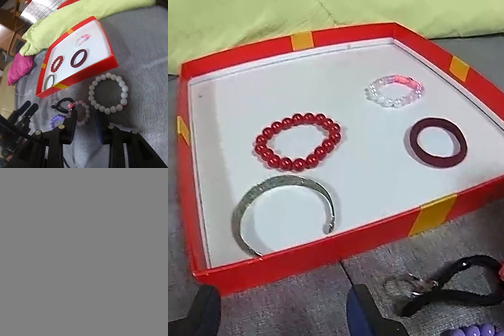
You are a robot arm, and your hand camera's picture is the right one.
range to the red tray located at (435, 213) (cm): 18.2
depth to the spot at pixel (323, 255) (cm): 16.8
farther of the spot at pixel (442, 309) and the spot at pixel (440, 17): spot at pixel (440, 17)
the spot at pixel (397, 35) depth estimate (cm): 38.7
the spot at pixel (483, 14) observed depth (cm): 43.2
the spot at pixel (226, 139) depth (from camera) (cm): 25.9
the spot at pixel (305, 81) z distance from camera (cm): 32.0
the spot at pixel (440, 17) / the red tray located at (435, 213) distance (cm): 34.3
